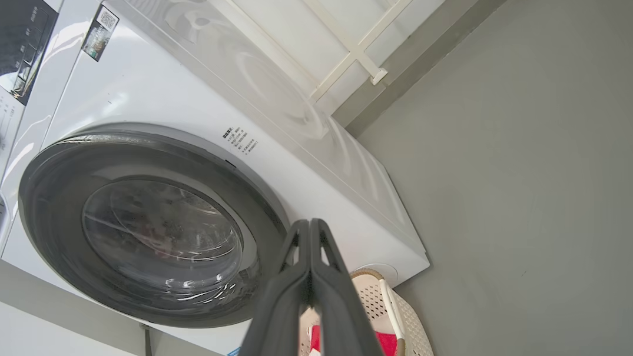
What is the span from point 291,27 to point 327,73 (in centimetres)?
24.6

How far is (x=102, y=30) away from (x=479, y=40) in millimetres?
1131

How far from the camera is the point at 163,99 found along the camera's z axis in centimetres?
40.8

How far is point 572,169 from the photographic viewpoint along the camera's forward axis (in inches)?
21.72

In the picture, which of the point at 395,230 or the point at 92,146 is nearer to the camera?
the point at 92,146

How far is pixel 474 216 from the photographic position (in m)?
0.652

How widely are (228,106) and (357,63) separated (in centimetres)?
107.4

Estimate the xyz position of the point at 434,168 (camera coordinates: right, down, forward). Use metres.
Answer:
(0.333, -0.025, 0.847)

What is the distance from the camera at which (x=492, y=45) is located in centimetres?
98.8

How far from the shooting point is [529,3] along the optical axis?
3.154ft

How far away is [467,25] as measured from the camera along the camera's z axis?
1.134 metres

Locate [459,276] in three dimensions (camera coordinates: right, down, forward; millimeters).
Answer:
(291, 202, 589)

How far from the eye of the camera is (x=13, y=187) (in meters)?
0.471

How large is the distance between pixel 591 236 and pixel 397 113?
2.776 ft

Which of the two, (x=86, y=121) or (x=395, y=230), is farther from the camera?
(x=395, y=230)

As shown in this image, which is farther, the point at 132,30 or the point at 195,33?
the point at 195,33

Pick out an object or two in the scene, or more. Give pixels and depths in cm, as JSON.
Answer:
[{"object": "control panel", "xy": [12, 40], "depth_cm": 37.3}]

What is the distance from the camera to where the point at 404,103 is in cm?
123.9
